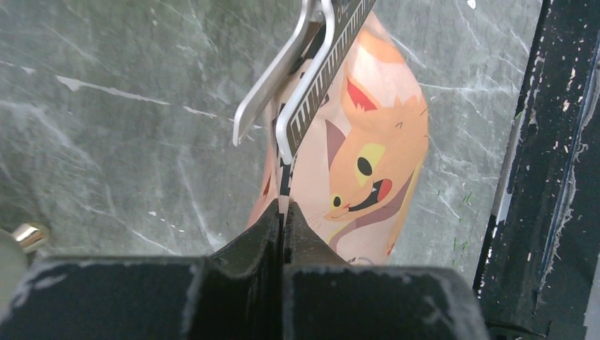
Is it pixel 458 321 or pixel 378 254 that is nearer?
pixel 458 321

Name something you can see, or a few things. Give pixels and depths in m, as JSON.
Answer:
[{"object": "clip", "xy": [304, 92], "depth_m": 0.108}]

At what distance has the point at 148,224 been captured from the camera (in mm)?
280

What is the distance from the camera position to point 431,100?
300 mm

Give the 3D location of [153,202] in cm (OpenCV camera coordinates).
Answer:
(-13.4, 2.8, 28.0)

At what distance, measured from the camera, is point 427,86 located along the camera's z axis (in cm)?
30.0

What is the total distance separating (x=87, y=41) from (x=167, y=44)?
70 mm

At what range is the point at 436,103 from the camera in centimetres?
30.1

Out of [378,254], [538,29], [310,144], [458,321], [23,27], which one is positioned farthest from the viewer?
[538,29]

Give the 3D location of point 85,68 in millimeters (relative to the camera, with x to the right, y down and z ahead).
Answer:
(-191, -93, 271)

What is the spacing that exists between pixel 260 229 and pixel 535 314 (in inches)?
13.81

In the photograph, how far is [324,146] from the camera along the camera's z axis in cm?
15.6

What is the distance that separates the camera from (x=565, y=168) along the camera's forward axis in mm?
312

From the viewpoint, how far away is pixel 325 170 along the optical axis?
6.24 inches

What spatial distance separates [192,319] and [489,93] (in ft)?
1.159

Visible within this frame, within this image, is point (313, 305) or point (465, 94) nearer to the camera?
point (313, 305)

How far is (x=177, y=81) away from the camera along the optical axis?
279 millimetres

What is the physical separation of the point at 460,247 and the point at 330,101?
238 mm
